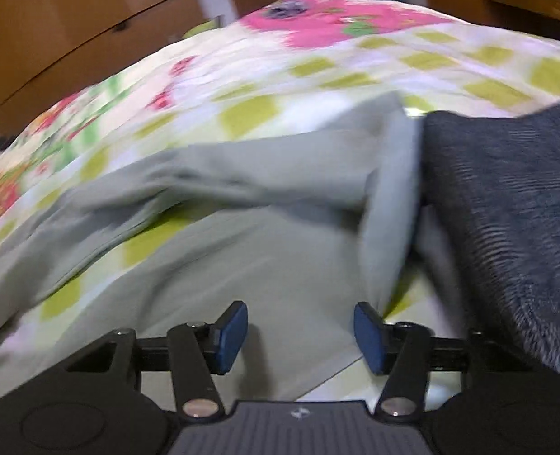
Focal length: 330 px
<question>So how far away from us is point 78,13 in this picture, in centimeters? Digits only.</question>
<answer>145.1</answer>
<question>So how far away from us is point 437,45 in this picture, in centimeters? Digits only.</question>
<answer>38.2</answer>
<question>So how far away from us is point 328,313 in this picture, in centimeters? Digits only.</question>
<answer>16.0</answer>
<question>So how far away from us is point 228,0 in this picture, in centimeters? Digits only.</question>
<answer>213.8</answer>
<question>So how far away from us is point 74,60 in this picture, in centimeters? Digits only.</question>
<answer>162.6</answer>
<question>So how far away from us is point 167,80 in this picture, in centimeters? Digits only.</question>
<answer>56.8</answer>
